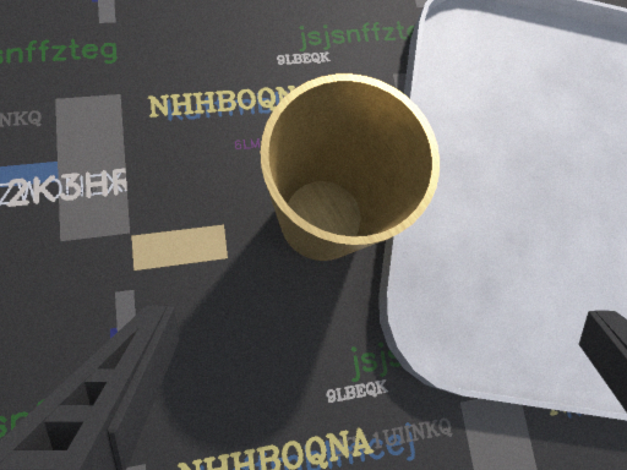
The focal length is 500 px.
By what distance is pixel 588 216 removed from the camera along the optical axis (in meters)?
0.300

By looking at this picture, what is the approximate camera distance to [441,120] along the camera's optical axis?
0.997 ft

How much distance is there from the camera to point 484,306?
0.922 feet

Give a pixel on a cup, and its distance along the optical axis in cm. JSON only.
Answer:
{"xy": [347, 164], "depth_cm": 26.2}

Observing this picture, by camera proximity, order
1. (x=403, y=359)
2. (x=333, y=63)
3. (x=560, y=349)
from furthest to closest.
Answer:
(x=333, y=63)
(x=560, y=349)
(x=403, y=359)

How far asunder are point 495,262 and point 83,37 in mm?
277

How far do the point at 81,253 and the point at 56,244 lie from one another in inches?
0.54

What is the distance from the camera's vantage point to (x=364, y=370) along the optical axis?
27.0 cm

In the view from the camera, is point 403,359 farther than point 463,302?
No

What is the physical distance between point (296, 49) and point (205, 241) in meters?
0.133

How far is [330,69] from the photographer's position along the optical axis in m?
0.307

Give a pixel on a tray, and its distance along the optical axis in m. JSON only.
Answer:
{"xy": [557, 195], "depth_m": 0.301}

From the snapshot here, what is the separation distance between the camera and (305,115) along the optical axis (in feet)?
0.693

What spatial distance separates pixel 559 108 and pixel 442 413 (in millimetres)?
205

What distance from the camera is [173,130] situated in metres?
0.289

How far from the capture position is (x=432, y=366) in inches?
10.67

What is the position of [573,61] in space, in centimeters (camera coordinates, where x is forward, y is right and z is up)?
(32.3, 17.5, 11.7)

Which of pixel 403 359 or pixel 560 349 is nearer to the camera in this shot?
pixel 403 359

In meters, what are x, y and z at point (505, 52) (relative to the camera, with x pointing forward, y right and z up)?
(0.319, 0.127, 0.121)
